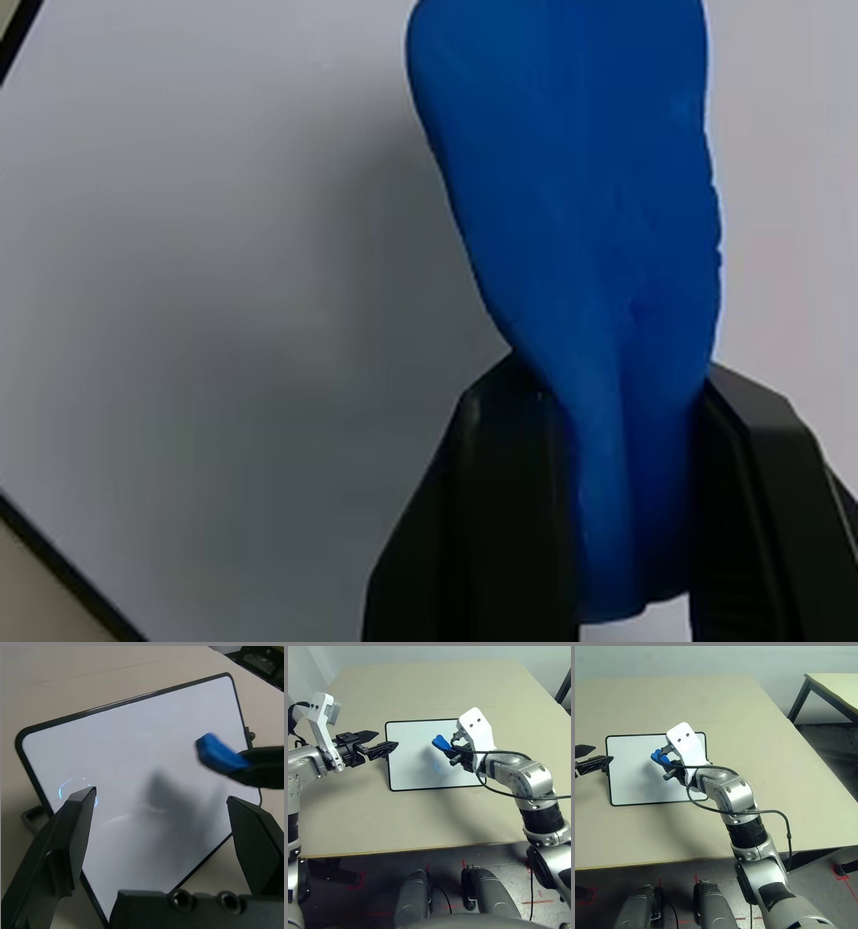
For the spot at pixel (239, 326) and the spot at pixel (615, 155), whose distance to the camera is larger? The spot at pixel (239, 326).
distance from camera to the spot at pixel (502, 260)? Estimated at 112 millimetres.
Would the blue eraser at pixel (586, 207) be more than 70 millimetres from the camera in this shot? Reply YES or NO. YES.
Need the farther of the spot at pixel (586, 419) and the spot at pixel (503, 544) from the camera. The spot at pixel (586, 419) is the more distant one.
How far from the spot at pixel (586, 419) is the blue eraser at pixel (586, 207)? My estimate is 21 millimetres.
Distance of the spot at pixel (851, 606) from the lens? I'd say 83 millimetres.
